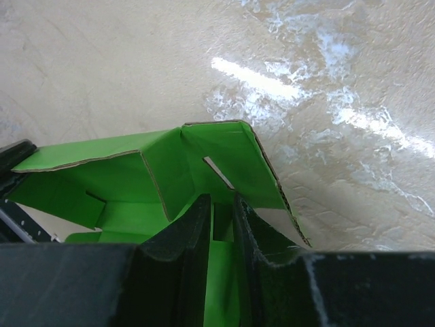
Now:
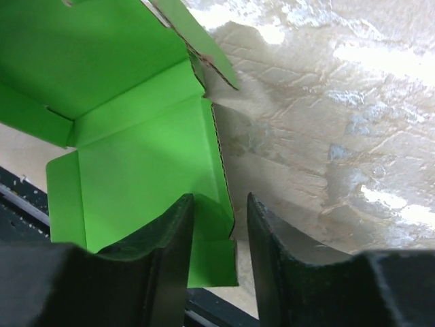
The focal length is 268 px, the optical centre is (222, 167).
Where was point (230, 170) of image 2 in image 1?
hidden
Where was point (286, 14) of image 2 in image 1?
[350, 172]
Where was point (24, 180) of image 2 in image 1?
[54, 239]
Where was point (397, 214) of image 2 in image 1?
out of view
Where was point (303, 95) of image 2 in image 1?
[355, 243]
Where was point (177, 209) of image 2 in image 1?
on the gripper
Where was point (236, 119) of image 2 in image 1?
hidden
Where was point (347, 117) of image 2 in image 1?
hidden
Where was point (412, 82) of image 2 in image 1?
out of view
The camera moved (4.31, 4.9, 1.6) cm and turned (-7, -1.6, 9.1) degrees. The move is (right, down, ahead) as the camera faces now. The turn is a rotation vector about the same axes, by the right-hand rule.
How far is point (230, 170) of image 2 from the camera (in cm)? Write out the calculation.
Same point in image 1: hidden, so can't triangulate
Estimated depth: about 16.4 cm
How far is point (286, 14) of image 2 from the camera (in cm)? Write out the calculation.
Same point in image 1: (350, 172)
Lens distortion: small
With the camera's turn undone = (350, 172) rotated by (7, 1.6, -9.1) degrees = (357, 118)
Disparity in y = 118 - 14 = 104 px
Pixels from centre = 118 - 167 = -49 px
Depth = (focal length * move down - pixels from centre * move ahead) / disparity = (268 * 4.9 - (-49) * 1.6) / 104 = (1313.2 - (-78.4)) / 104 = 1391.6 / 104 = 13.4 cm
